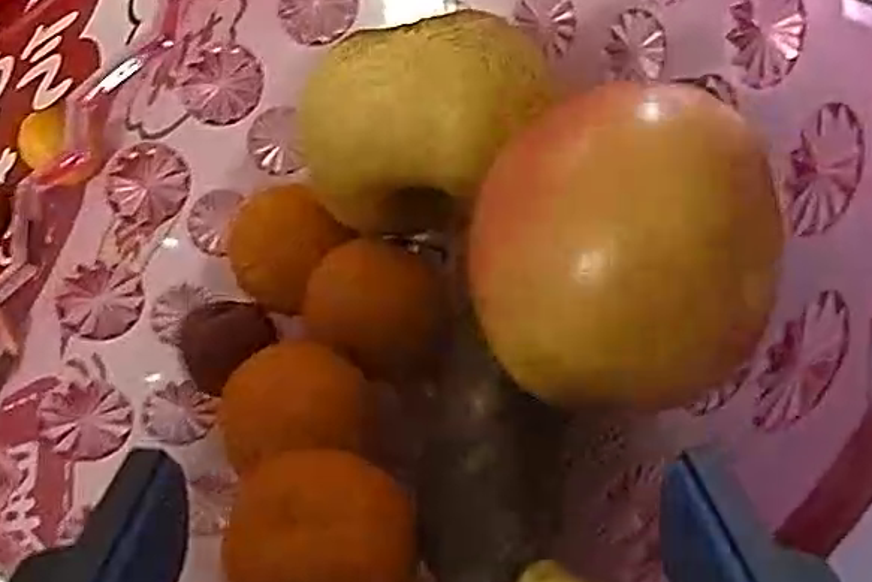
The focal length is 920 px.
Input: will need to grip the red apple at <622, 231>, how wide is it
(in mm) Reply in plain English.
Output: The true width of the red apple at <622, 231> is 60 millimetres.
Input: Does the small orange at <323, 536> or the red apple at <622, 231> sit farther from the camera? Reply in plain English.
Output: Depth comparison of the small orange at <323, 536> and the red apple at <622, 231>: the farther is the small orange.
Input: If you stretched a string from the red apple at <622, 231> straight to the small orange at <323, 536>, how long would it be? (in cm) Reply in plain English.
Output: The distance separating the red apple at <622, 231> and the small orange at <323, 536> is roughly 8.7 centimetres.
